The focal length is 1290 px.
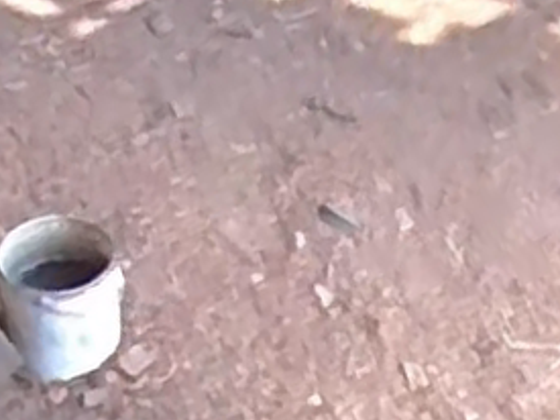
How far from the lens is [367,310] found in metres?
2.00

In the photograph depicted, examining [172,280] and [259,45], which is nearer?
[172,280]

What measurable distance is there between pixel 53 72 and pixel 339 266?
0.82 metres

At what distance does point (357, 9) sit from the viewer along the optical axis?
8.798 feet

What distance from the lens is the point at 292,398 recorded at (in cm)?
187.3

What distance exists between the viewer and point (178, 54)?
2.57m

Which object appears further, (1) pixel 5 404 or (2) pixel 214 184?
(2) pixel 214 184

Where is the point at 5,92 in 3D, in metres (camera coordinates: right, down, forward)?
(-0.543, -0.231, 2.515)

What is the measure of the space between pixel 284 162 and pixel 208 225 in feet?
0.75

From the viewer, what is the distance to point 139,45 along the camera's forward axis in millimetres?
2598

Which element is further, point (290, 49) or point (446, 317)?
point (290, 49)

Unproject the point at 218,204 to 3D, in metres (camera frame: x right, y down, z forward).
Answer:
(-0.105, -0.009, 2.215)

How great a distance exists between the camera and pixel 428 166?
2265 mm

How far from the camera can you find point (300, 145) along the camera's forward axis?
2.36m

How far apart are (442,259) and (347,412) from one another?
0.34 m

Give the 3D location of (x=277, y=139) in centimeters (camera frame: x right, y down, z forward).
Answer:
(-0.4, -13.0, 238.6)

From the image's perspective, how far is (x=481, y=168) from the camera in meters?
2.26

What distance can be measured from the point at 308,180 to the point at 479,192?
0.960ft

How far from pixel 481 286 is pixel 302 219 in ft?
1.07

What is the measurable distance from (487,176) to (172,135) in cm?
57.3

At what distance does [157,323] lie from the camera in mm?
1989

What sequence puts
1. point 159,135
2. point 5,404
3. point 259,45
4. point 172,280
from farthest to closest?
point 259,45
point 159,135
point 172,280
point 5,404

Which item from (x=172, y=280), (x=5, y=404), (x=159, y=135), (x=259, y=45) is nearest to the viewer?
(x=5, y=404)
